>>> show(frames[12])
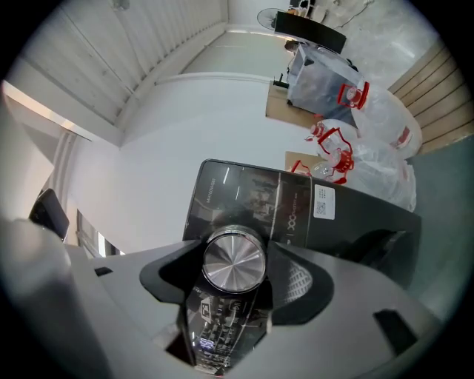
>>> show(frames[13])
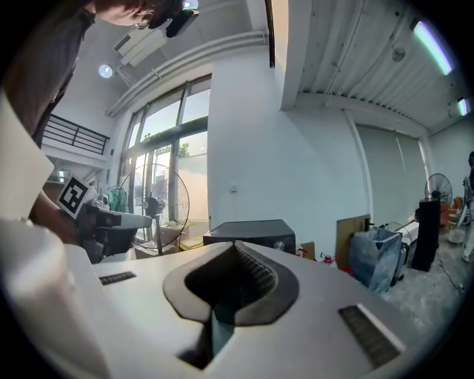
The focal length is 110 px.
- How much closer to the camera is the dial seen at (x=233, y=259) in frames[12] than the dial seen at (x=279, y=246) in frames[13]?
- 50 cm
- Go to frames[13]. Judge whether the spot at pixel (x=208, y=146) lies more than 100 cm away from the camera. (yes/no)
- yes
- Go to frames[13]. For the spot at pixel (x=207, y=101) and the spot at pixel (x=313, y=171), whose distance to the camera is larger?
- the spot at pixel (x=207, y=101)
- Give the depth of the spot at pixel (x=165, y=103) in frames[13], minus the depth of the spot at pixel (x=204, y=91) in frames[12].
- 137 cm
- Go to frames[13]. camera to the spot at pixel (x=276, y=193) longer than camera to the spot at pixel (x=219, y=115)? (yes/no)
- no
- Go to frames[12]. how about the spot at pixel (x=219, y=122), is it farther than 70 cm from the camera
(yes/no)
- yes
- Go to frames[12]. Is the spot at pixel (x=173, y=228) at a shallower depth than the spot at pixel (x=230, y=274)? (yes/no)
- no
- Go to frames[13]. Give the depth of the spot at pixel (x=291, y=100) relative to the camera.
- around 127 cm
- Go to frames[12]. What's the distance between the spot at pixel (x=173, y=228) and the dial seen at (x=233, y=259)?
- around 99 cm
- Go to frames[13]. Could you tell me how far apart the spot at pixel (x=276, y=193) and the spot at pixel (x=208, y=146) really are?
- around 121 cm
